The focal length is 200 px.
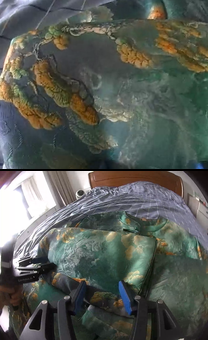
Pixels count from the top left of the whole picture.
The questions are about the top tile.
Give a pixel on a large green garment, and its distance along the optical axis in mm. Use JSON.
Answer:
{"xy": [182, 95], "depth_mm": 111}

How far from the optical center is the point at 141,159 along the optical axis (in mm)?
99

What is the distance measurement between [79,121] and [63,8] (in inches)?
7.73

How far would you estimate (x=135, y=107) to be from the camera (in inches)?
4.40

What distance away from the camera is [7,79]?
123mm

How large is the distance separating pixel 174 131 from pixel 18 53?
12.1cm

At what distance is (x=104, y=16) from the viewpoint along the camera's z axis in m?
0.19

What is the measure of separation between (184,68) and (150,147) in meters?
0.06

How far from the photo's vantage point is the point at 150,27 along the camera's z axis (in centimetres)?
14.1

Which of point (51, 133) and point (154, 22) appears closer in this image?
point (51, 133)

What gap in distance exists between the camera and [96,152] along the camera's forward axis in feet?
0.34

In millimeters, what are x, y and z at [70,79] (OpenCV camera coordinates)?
(-21, -3, 123)

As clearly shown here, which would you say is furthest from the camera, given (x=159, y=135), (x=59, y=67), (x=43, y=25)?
(x=43, y=25)

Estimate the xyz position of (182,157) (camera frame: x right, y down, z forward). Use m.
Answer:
(0.042, 0.040, 0.097)

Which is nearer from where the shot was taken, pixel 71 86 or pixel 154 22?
pixel 71 86

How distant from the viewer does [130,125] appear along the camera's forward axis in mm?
108

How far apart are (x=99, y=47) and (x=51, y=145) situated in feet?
0.23

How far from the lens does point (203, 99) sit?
109mm
